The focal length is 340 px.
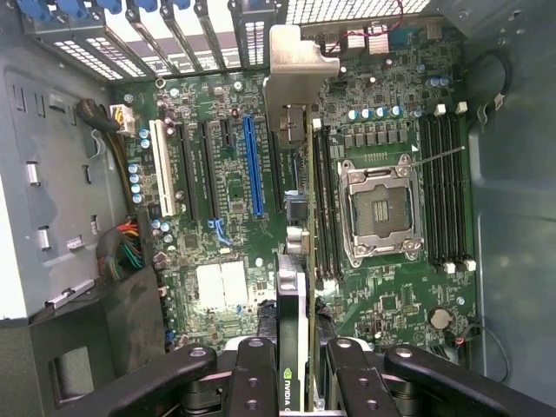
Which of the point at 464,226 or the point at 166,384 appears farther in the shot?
the point at 464,226

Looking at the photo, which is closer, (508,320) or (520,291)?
(520,291)

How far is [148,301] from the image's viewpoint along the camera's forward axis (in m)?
0.286

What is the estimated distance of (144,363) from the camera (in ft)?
0.880

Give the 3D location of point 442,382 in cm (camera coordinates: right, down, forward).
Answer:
(4.2, 4.3, 8.6)

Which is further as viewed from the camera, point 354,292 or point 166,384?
point 354,292

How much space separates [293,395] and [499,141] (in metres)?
0.281

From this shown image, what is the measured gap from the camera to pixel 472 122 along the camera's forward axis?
1.063 feet

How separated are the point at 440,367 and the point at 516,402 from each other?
0.018 metres

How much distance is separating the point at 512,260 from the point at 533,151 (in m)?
0.095

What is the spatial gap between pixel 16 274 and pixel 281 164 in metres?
0.219

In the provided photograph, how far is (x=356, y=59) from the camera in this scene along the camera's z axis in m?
0.320

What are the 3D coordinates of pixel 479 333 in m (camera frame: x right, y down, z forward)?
(0.205, 0.122, 0.342)

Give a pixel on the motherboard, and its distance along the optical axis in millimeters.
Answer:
(226, 174), 327 millimeters

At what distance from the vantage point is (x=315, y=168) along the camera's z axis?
0.327 meters

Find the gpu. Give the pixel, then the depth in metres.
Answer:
(296, 287), 0.134 metres

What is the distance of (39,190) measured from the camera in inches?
8.15

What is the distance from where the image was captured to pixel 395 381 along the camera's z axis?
9.4 cm

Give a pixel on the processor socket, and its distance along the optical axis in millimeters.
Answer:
(383,213), 333 millimeters

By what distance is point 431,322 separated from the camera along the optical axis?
1.123 ft
